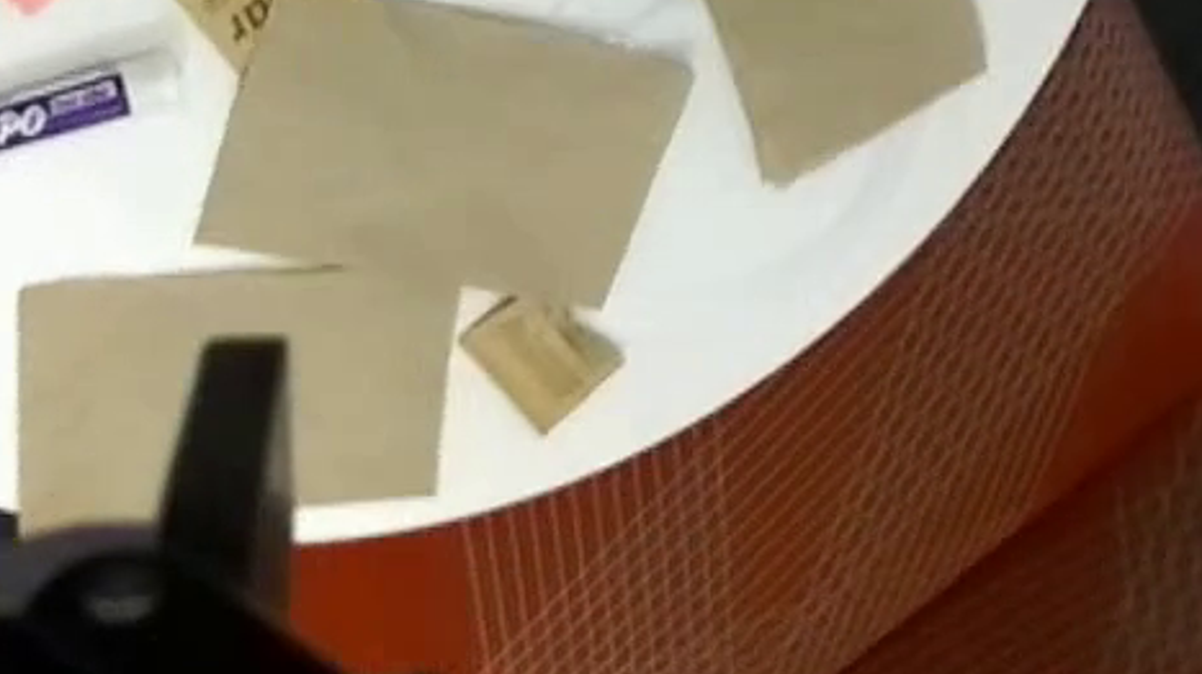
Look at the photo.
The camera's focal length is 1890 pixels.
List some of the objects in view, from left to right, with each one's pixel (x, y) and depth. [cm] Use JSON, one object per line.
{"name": "brown paper napkin", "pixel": [106, 366], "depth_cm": 69.7}
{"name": "brown sugar packet", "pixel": [541, 356], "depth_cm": 75.9}

